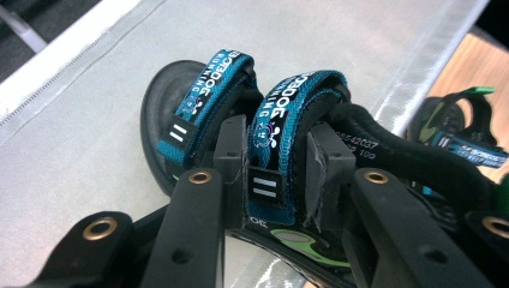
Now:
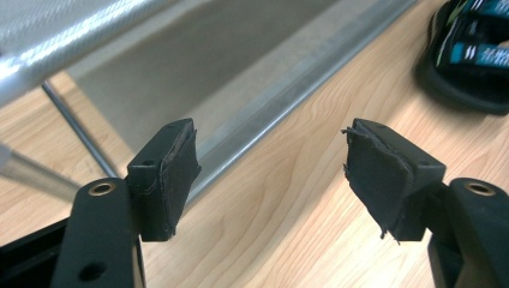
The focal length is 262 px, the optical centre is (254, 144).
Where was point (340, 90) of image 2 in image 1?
hidden
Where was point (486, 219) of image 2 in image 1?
on the gripper
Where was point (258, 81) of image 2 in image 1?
hidden
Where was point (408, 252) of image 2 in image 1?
out of view
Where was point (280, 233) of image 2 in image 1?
out of view
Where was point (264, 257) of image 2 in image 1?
out of view
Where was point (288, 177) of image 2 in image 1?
out of view
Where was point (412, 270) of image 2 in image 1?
out of view
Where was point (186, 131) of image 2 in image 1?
on the gripper
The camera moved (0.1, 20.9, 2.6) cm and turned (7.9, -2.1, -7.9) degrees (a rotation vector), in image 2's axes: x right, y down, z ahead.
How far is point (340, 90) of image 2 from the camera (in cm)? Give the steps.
Same point in image 1: hidden, so can't triangulate
Depth by eye ≈ 30.5 cm
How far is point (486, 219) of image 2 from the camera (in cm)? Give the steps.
Same point in image 1: it moves with the camera, so can't triangulate
Depth by eye ≈ 5.7 cm
